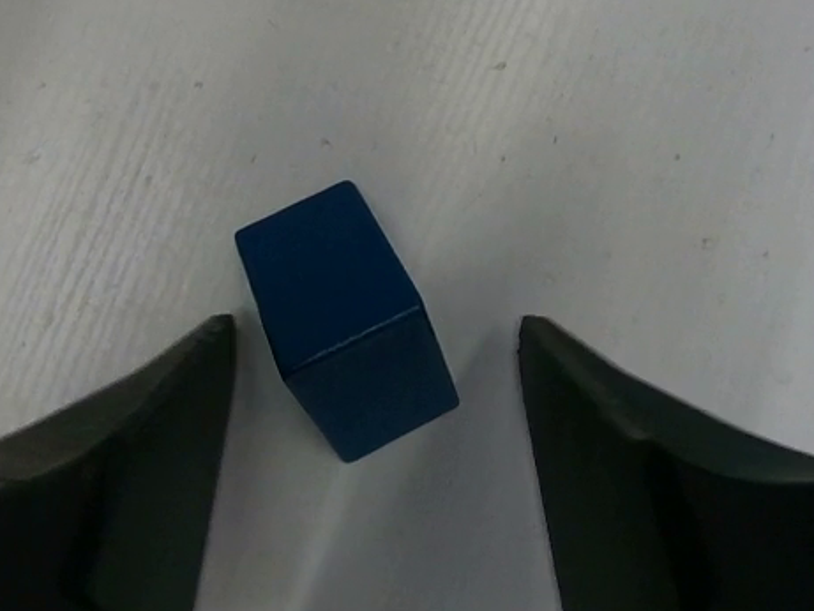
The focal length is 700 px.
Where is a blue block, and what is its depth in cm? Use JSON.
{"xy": [354, 343], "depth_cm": 12.9}
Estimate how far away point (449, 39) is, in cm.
16.0
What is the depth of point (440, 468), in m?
0.158
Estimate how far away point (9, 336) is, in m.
0.150
